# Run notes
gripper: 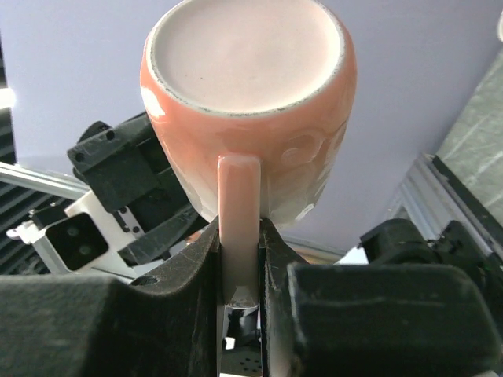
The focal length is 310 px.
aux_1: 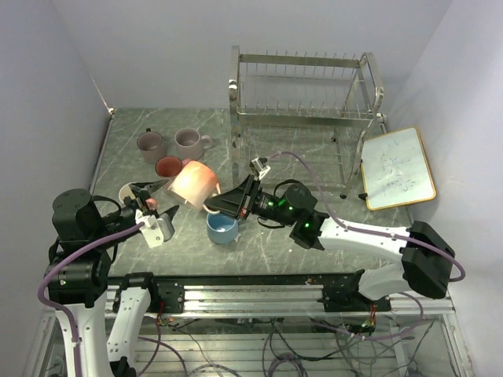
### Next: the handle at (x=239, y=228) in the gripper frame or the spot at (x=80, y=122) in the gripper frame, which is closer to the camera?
the handle at (x=239, y=228) in the gripper frame

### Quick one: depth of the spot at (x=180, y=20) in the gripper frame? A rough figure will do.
approximately 5 in

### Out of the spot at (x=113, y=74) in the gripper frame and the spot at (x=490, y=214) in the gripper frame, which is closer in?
the spot at (x=490, y=214) in the gripper frame

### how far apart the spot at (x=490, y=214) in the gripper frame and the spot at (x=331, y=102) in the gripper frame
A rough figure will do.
approximately 17 in

